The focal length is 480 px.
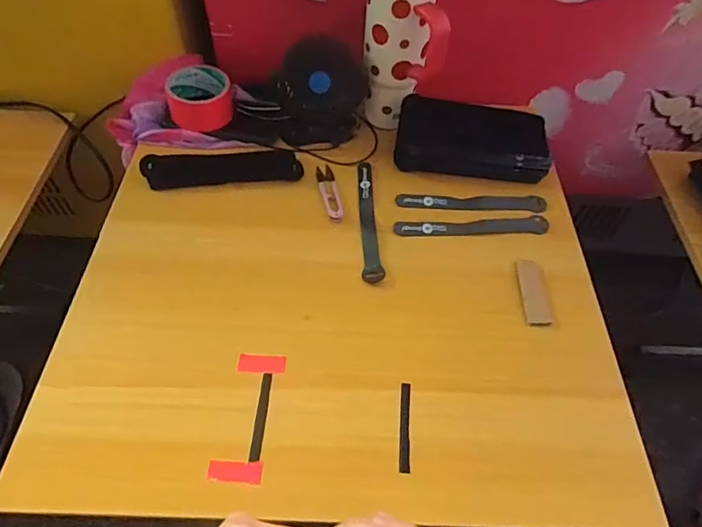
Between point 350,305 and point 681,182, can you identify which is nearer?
point 350,305

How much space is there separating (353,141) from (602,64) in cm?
38.8

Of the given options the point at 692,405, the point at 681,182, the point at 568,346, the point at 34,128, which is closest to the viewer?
the point at 568,346

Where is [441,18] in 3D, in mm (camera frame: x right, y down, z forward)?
(106, -289, 562)

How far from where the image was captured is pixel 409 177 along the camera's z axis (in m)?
0.671

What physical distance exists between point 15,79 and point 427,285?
0.737 meters

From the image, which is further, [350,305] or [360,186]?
[360,186]

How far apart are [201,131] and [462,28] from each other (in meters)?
0.389

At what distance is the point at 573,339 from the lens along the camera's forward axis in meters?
0.521

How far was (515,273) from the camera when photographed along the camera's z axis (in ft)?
1.900

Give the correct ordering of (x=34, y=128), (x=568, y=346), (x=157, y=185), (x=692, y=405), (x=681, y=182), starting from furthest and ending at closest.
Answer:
(x=692, y=405) > (x=34, y=128) > (x=681, y=182) > (x=157, y=185) > (x=568, y=346)

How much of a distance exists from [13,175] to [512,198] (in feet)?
2.783

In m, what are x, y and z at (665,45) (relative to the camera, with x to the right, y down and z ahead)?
(0.447, -0.309, 0.677)

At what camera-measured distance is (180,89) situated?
0.695 meters

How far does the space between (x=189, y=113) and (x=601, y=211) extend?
101.2 cm

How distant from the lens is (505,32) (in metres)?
0.668

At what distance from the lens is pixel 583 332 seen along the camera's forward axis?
53.2cm

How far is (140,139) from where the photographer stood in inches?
27.02

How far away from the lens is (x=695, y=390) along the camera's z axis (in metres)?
0.974

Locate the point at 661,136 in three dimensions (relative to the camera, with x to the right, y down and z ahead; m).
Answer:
(0.524, -0.216, 0.809)

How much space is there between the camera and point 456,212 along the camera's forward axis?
24.96 inches

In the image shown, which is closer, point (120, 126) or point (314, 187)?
point (314, 187)

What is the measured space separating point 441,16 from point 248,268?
14.63 inches
